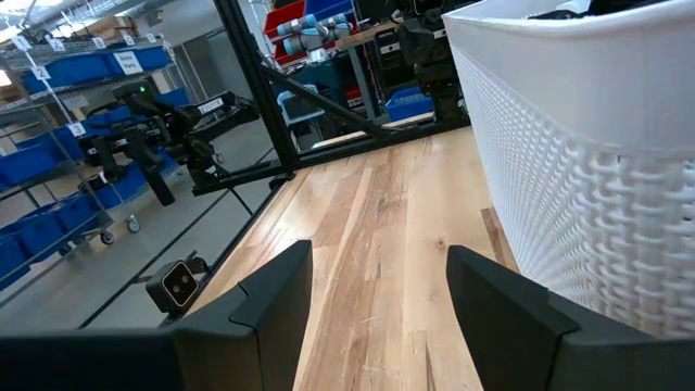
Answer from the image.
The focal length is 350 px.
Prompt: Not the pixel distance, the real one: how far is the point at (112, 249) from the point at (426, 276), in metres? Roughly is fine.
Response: They're about 3.63 m apart.

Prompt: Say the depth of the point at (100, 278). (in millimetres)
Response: Close to 2675 mm.

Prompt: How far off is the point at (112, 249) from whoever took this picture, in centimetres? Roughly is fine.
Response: I'd estimate 319 cm.

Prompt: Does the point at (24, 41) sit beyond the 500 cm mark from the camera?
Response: No.

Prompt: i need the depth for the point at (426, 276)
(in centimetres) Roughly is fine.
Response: That's 35 cm.

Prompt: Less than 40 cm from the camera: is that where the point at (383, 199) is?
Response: No.

